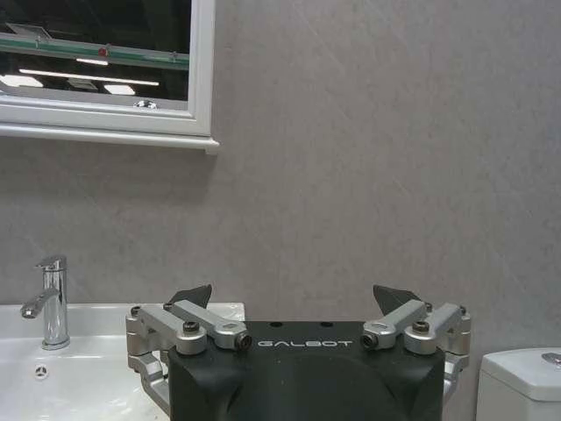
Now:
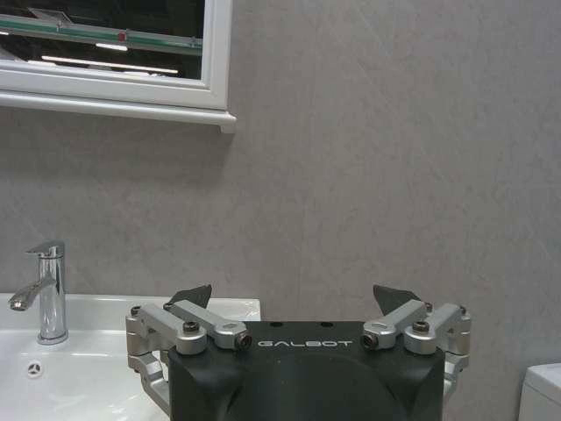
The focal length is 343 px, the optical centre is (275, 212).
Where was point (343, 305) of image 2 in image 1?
[319, 306]
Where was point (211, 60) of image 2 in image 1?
[196, 93]
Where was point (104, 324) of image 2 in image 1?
[102, 330]
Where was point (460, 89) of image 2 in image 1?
[416, 111]
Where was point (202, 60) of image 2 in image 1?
[188, 90]
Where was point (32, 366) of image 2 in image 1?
[39, 369]
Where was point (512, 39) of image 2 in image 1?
[458, 68]
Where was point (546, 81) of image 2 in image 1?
[488, 104]
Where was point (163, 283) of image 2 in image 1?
[155, 291]
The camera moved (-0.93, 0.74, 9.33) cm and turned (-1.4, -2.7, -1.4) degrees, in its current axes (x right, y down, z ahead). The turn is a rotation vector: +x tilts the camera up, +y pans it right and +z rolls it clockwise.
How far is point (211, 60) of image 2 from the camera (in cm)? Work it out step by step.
In image 1: (196, 93)
Lens distortion: small
With the camera's turn undone = (196, 93) rotated by (1.4, 2.7, 1.4) degrees = (215, 83)
Parallax in y = 83 − 60 = 23 px
Pixels from centre = 83 − 212 = -129 px
Depth = (focal length × move down − pixels from centre × move ahead) ÷ parallax = (343 × 0.74 − (-129) × 9.33) ÷ 23 = (253.82 − (-1203.57)) ÷ 23 = 1457.39 ÷ 23 = 63.4 cm
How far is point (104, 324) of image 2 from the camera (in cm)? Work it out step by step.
In image 1: (102, 330)
Lens distortion: small
With the camera's turn undone = (102, 330) rotated by (1.4, 2.7, 1.4) degrees = (120, 314)
Parallax in x = 120 − 104 = 16 px
Pixels from centre = 120 − 275 = -155 px
Depth = (focal length × move right − pixels from centre × move ahead) ÷ parallax = (343 × (-0.93) − (-155) × 9.33) ÷ 16 = (-318.99 − (-1446.15)) ÷ 16 = 1127.16 ÷ 16 = 70.4 cm
